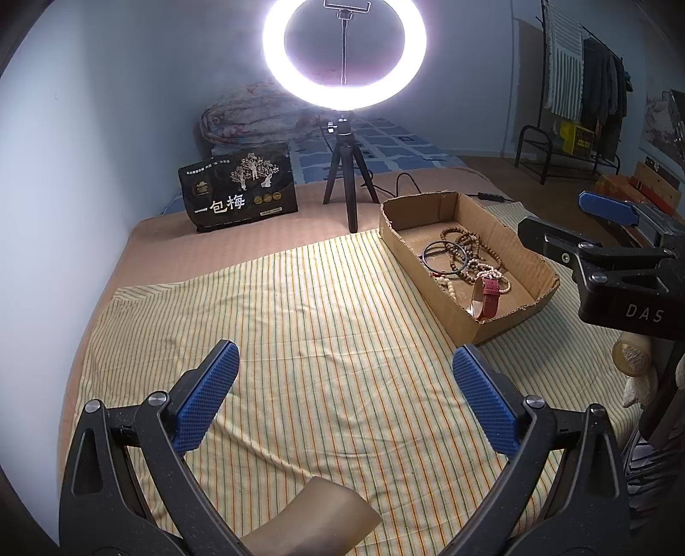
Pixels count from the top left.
Is the rolled quilt located at [257, 116] further back in the scene than pixel [430, 328]?
Answer: yes
Pixel [570, 255] and pixel [131, 276]: how much farther off is the second one (cm)?
Answer: 30.3 cm
What's the z-distance of pixel [452, 202] from the camera (cm)?
Answer: 45.1 cm
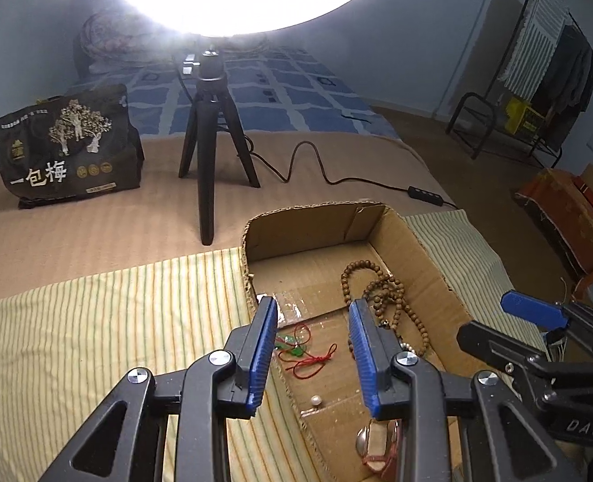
Is the loose pearl located at [315, 399] further back in the scene than pixel [422, 316]?
Answer: no
The red-strapped watch located at [378, 442] and the red-corded green pendant located at [295, 347]: how much farther off is the second one (cm)?
Answer: 5.9 cm
What's the z-distance of pixel [420, 55] from the camera (cm)?
Answer: 141.4 cm
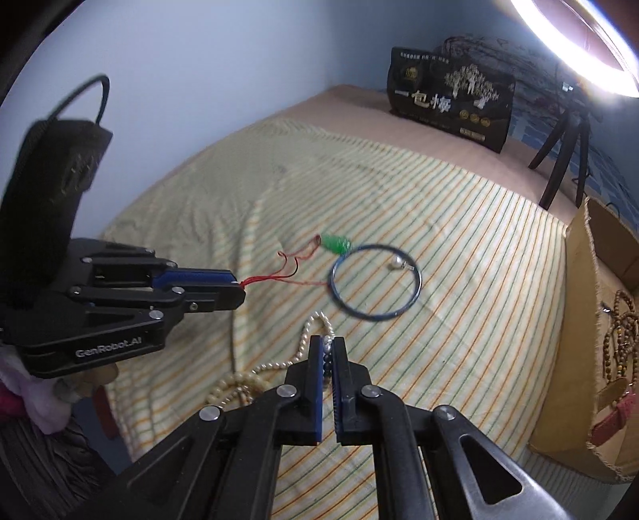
Is pixel [419, 172] further back in the scene than pixel [368, 268]?
Answer: yes
Pixel [419, 164] and pixel [225, 107]: how much farther off is the second one (cm)?
Answer: 11.2 cm
What's the z-distance of pixel [139, 203] from the camera (cm)?
Answer: 32.8 cm
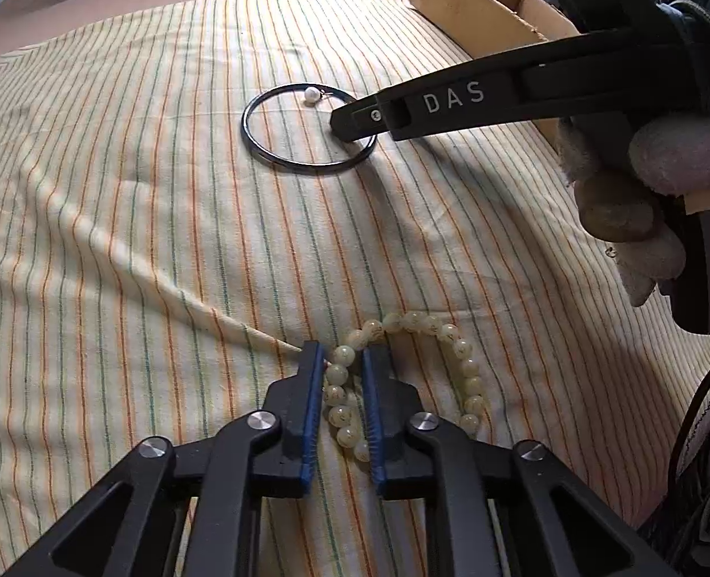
Is the striped cloth located at [111, 224] further back in the scene than pixel [528, 336]?
Answer: no
Pixel [468, 267] and pixel [263, 3]: how much farther off is the second one (cm)?
Answer: 7.9 cm
What's the z-distance of pixel [245, 140] from the camera (cm)?
Answer: 15.2 cm
